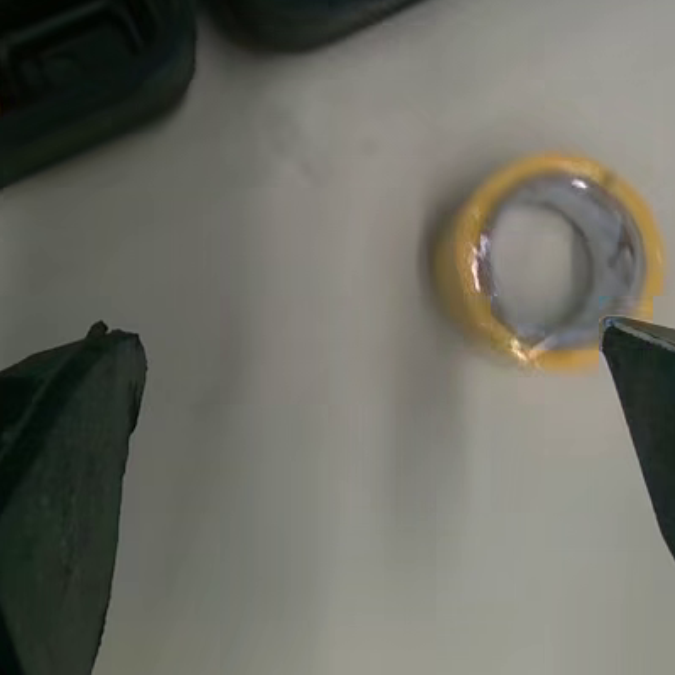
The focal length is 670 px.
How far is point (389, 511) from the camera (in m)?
0.14
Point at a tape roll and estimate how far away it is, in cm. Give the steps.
Position in the image: (457, 279)
Edge pixels: (477, 340), (631, 186)
Size in the image = √((631 − 477)² + (340 − 186)²) = 218 px
Physical size ≈ 4.8 cm
Depth = focal length × physical size / size in the image = 670 × 4.8 / 218 = 14.8 cm
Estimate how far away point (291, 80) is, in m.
0.15
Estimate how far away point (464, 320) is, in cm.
14.2
